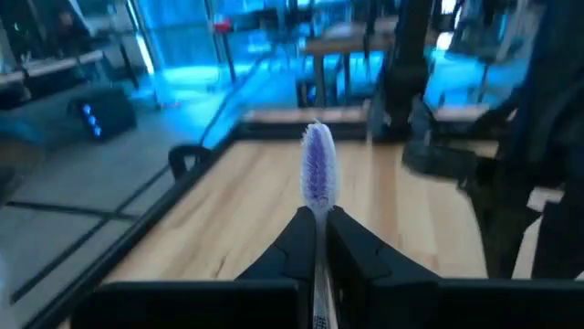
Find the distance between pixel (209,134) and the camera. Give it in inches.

About 116.7 in.

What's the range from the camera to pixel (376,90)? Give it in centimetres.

About 56.7 cm.

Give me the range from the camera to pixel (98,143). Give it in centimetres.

About 318.8 cm.

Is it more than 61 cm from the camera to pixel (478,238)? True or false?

False.

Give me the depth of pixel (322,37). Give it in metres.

About 1.877 m.

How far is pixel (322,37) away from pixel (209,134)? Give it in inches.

About 62.1 in.

